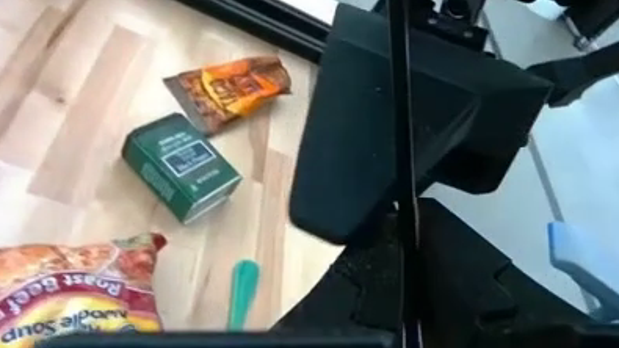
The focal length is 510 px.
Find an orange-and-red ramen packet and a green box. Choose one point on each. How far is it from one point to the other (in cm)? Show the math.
Orange-and-red ramen packet: pixel (5, 298), depth ≈ 28.0 cm
Green box: pixel (168, 152), depth ≈ 41.1 cm
Gap in the image plane ≈ 8.8 cm
Depth gap = 41.1 − 28.0 = 13.1 cm
Distance = √(gap in the image plane² + depth gap²) = √(8.8² + 13.1²) = 15.8 cm
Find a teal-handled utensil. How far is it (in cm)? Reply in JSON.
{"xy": [245, 270], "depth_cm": 41.2}
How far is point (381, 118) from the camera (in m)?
0.11
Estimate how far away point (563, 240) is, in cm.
78.6
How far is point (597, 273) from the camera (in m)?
0.77
